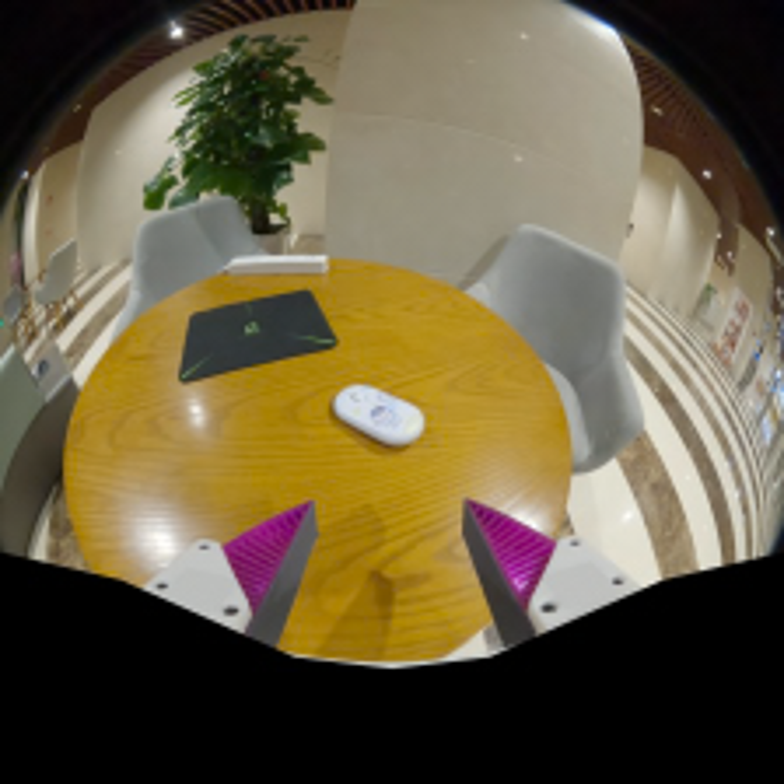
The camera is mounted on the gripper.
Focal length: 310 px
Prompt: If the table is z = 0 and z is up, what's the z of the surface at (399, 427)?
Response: Its height is 2.5 cm.

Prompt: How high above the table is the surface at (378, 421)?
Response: It's 2.3 cm up.

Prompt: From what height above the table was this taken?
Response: It's 27.0 cm up.

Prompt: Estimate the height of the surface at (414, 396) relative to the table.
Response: Its height is 0.0 cm.

